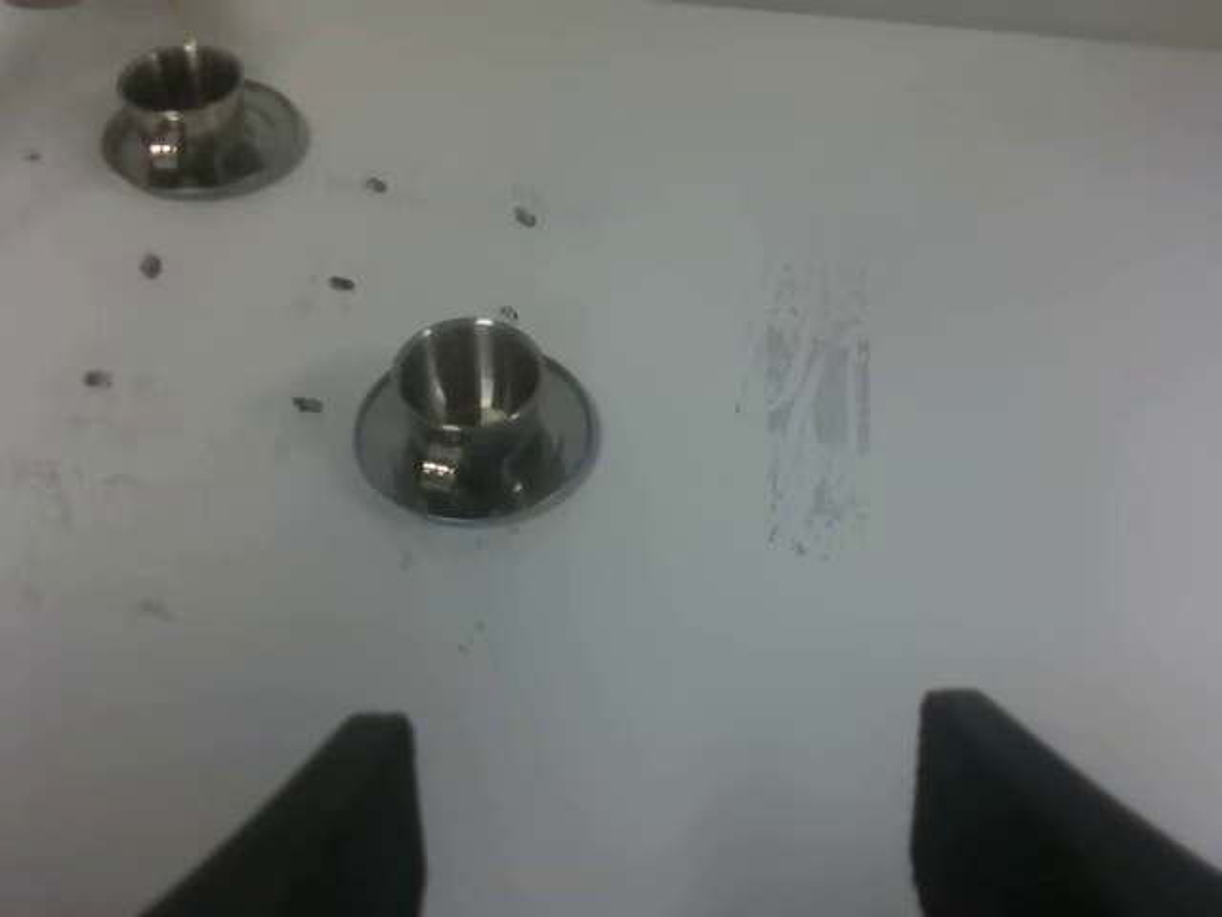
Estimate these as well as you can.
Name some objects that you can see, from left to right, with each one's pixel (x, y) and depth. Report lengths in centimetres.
1. stainless steel cup: [184, 102]; 57.3 cm
2. metal saucer: [275, 140]; 58.2 cm
3. stainless steel cup: [470, 390]; 45.7 cm
4. metal saucer: [554, 463]; 45.0 cm

